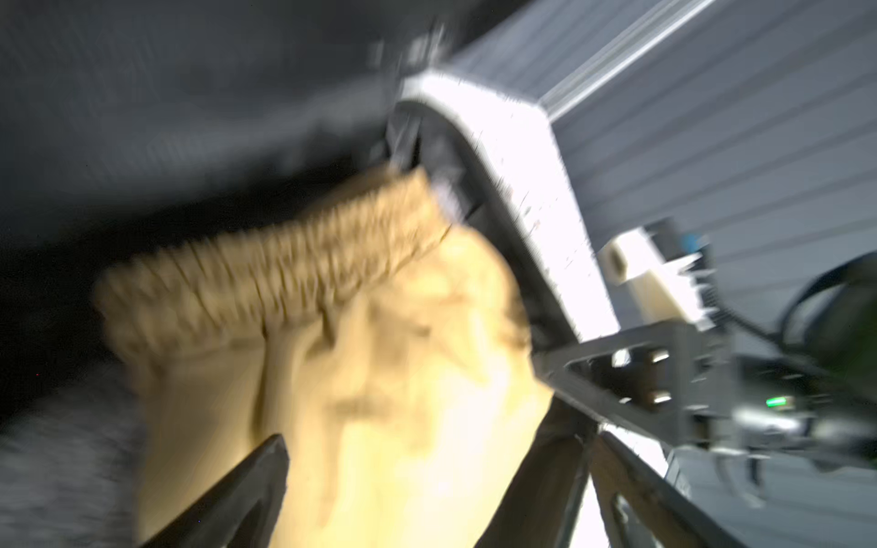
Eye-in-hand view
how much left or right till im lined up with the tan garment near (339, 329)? left: 0.047 meters
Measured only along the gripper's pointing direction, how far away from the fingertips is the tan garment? 0.063 meters
